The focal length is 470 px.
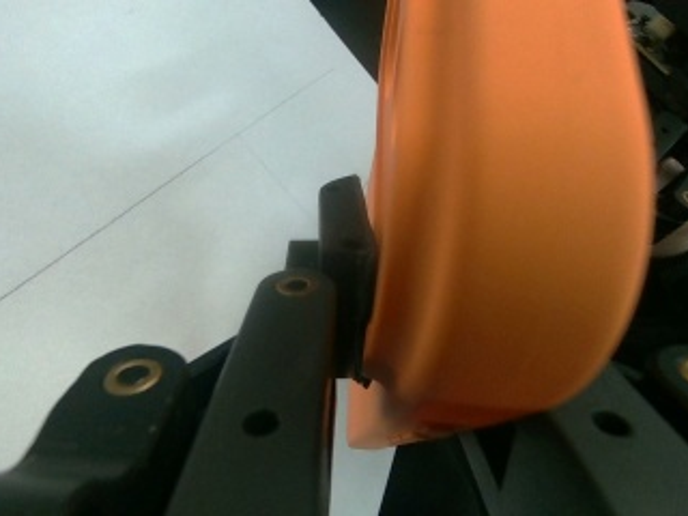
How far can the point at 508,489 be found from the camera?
6.2cm

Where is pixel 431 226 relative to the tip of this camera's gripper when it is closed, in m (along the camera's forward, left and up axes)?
(-0.055, -0.006, -0.001)

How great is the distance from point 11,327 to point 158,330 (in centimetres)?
5.5

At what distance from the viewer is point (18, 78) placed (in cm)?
21.2

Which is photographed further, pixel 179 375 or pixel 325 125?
pixel 325 125

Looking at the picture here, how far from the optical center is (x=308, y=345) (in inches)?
2.60

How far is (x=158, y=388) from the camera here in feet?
0.20

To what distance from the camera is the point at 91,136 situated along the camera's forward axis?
0.741ft

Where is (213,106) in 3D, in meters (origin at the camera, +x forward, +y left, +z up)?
(0.300, 0.084, 0.098)

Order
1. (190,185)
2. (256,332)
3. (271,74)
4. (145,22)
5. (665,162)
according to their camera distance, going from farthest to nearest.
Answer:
(271,74) → (145,22) → (190,185) → (665,162) → (256,332)

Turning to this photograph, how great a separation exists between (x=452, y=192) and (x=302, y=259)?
0.177ft

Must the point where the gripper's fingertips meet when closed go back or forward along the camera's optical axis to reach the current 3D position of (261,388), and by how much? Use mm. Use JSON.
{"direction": "back", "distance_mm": 49}

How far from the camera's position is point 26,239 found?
0.603 ft

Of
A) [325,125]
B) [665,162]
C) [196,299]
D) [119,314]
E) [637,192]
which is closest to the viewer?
[637,192]

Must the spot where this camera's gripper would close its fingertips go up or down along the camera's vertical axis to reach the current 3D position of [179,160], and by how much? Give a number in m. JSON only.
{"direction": "up", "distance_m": 0.050}

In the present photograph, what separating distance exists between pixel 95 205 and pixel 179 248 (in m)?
0.04

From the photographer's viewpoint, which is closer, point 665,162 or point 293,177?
point 665,162

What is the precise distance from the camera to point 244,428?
53 millimetres

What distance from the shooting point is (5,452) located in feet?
0.49

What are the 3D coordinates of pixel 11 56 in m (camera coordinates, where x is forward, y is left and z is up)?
(0.214, 0.154, 0.093)

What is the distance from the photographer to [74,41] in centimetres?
24.3

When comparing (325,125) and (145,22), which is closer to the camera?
(145,22)

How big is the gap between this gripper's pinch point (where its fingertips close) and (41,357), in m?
0.14

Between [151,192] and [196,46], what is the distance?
0.13 metres

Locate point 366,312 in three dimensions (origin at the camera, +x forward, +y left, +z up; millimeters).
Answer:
(84, -4, -10)

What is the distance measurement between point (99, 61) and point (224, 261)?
127 millimetres

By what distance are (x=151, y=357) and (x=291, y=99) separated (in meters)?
0.33
